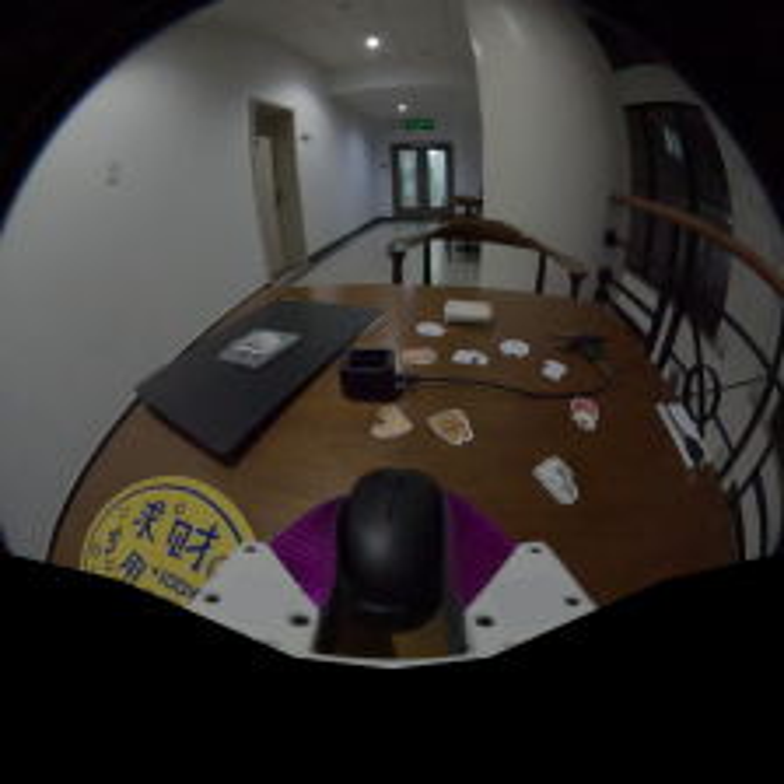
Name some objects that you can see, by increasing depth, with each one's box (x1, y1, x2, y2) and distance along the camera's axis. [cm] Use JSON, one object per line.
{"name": "small sticker", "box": [532, 458, 578, 504], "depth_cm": 21.2}
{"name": "small sticker", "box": [570, 399, 598, 430], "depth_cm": 26.1}
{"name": "small sticker", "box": [430, 410, 472, 444], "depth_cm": 26.4}
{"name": "small sticker", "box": [371, 406, 413, 438], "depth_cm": 27.1}
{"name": "black charging dock", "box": [340, 350, 402, 402], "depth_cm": 28.1}
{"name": "black laptop", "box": [136, 301, 382, 466], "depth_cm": 29.1}
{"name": "small sticker", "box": [542, 360, 567, 382], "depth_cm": 32.5}
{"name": "small sticker", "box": [402, 346, 438, 364], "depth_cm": 35.5}
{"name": "small sticker", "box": [500, 340, 528, 357], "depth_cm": 36.2}
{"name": "small sticker", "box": [220, 329, 298, 368], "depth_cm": 36.5}
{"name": "wooden chair", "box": [388, 217, 588, 298], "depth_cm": 104.3}

